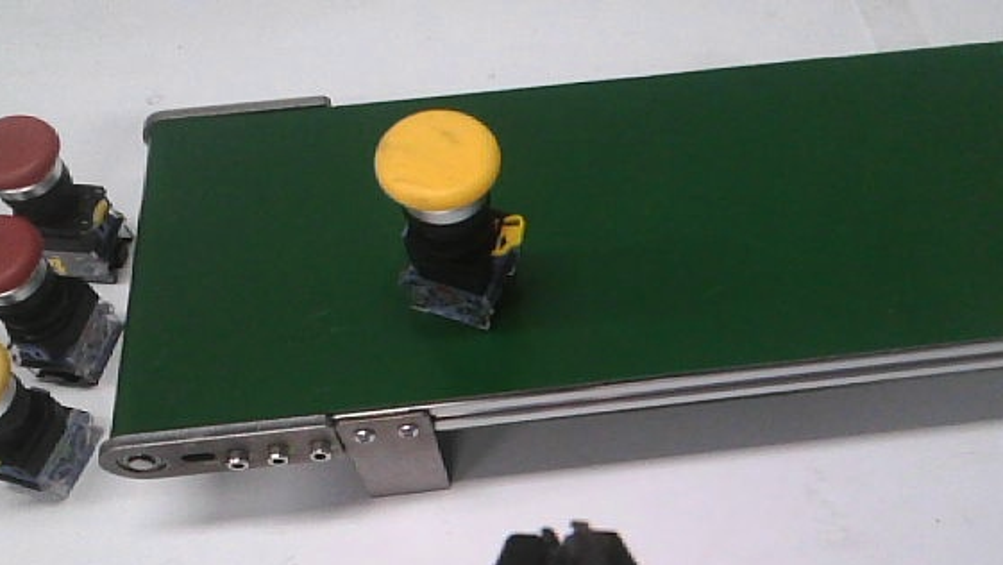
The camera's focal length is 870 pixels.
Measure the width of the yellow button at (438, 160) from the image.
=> That'd be about 3.8 centimetres.
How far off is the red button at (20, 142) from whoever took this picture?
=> Depth: 36.1 centimetres.
